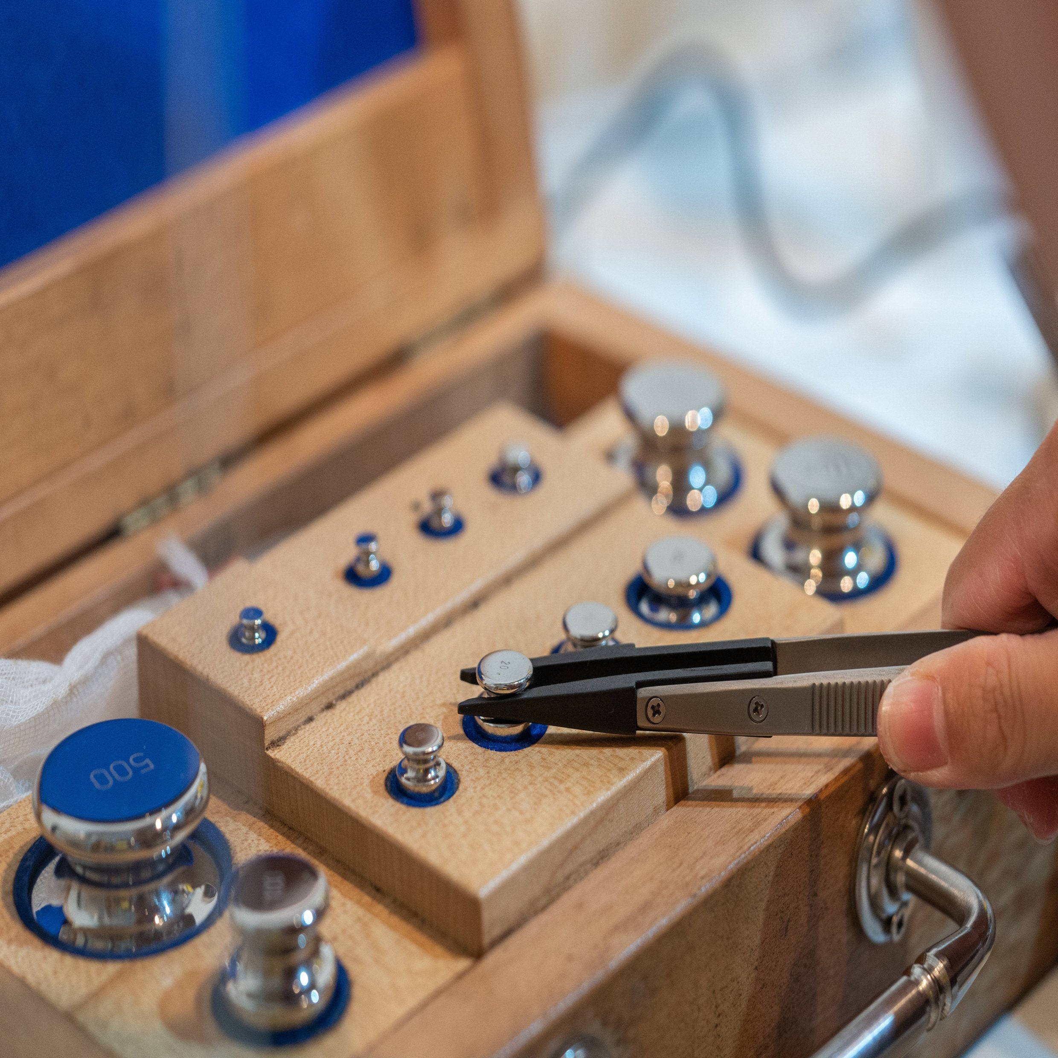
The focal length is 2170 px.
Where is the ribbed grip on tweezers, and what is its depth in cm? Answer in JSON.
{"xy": [847, 706], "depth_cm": 45.3}
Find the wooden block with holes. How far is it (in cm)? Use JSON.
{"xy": [531, 783], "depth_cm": 44.6}
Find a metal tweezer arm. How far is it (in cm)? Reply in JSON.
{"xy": [769, 704], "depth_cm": 45.2}
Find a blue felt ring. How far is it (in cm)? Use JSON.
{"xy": [50, 853], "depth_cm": 45.1}
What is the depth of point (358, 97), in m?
0.58
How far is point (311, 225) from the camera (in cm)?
57.3
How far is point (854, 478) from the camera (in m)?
0.53
